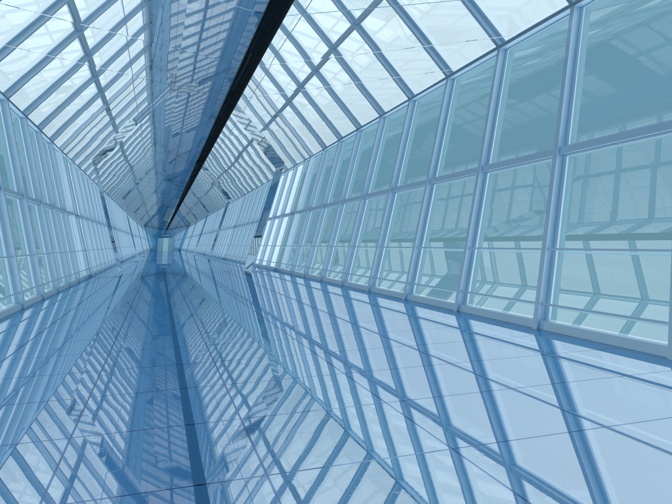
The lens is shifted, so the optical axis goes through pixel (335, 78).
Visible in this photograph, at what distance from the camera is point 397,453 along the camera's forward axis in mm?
2957

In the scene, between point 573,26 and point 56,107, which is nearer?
point 573,26

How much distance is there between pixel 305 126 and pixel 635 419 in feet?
38.1

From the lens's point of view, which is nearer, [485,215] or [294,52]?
[294,52]

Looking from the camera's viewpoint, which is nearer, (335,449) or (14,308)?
(335,449)

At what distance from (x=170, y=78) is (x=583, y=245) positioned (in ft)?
134

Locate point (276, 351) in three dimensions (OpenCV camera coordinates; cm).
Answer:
(-62, 284, 579)

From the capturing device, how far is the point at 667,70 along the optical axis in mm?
49527

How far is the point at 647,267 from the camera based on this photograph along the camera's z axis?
1713 inches

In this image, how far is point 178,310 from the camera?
9.52 metres

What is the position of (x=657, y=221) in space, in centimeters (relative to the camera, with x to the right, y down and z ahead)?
(2603, 1156, 4503)

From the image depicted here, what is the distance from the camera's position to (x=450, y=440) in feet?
10.3

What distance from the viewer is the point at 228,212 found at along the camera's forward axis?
40.4m

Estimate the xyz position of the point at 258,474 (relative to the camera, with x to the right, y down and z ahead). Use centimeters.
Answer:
(-38, 195, 274)

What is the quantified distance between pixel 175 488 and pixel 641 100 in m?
53.2

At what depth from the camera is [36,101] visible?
1280 centimetres

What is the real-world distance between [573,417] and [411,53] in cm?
636

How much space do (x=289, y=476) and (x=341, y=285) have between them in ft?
38.6

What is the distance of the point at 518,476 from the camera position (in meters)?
2.64

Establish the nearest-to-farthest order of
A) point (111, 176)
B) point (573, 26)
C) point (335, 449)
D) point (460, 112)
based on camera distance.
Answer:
point (335, 449) < point (573, 26) < point (111, 176) < point (460, 112)

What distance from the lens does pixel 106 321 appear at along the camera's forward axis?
8.32 meters

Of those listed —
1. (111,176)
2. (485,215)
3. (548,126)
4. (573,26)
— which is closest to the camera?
(573,26)

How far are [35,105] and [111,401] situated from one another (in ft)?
35.9
